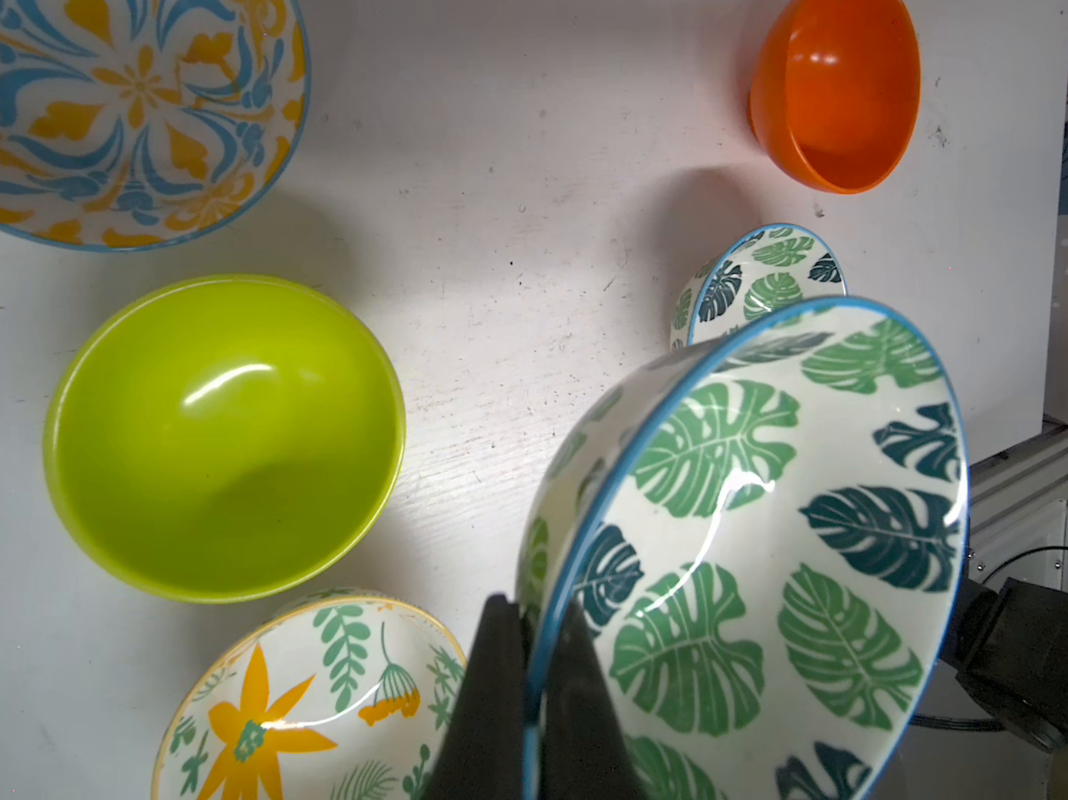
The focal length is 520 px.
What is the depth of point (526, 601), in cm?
8.3
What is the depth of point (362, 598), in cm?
21.3
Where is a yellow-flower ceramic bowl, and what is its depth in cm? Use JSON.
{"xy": [319, 712], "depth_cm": 25.6}
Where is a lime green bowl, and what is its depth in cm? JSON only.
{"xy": [227, 414], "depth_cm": 22.0}
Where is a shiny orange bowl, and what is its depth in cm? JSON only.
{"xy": [835, 86], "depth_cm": 31.8}
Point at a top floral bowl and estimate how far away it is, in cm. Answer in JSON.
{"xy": [58, 38], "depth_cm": 18.8}
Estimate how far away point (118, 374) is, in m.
0.179
